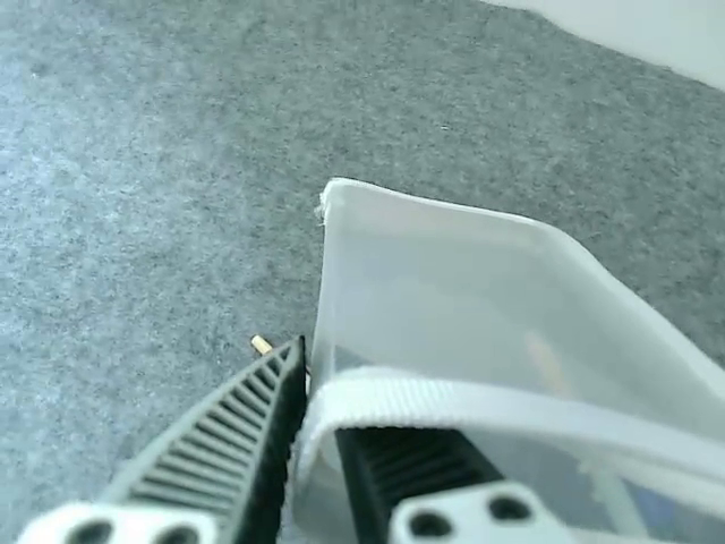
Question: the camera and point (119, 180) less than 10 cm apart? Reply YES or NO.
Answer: NO

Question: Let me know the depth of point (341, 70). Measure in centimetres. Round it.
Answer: It's roughly 31 cm from the lens.

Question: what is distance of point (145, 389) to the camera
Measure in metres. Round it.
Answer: 0.23 m.

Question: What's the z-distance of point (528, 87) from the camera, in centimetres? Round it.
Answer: Estimated at 31 cm.

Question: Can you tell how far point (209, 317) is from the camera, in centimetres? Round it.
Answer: That's 24 cm.

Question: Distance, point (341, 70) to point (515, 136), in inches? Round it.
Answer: Around 4 in, point to point.

